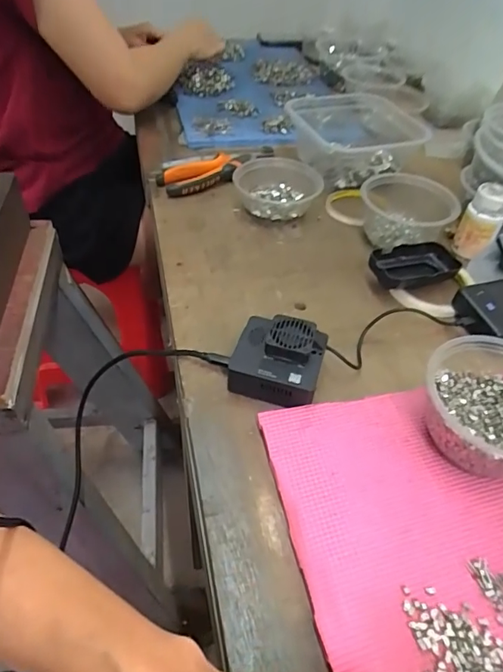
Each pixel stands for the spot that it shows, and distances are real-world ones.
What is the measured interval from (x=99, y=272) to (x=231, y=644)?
2.446 feet

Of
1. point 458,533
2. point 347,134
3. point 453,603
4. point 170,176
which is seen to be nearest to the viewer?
point 453,603

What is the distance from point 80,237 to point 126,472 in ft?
1.902

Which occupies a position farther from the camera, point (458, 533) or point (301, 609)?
point (458, 533)

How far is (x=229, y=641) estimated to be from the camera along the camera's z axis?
296 mm

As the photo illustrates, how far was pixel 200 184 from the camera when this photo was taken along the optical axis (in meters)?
0.632

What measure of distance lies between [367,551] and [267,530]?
0.071 meters

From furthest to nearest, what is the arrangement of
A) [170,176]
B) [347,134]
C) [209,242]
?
[347,134] → [170,176] → [209,242]

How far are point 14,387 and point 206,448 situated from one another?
0.715ft

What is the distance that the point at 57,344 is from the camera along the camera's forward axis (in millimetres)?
788

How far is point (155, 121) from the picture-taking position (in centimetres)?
76.6

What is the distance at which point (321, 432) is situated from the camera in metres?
0.392

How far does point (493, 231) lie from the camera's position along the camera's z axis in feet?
1.829

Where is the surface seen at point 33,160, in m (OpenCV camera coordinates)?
(-0.356, -0.285, 0.772)

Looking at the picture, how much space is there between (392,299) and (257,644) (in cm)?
36.4

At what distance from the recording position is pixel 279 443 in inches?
15.01

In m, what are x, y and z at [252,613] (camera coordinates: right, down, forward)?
(0.001, 0.180, 0.308)

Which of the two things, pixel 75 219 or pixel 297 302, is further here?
pixel 75 219

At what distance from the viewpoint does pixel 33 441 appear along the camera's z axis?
1.690 ft

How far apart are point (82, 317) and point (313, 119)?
1.569 feet

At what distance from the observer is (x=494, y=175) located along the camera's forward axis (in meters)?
0.571

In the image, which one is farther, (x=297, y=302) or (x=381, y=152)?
(x=381, y=152)

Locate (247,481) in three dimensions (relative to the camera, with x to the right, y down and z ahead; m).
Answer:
(-0.003, 0.113, 0.369)
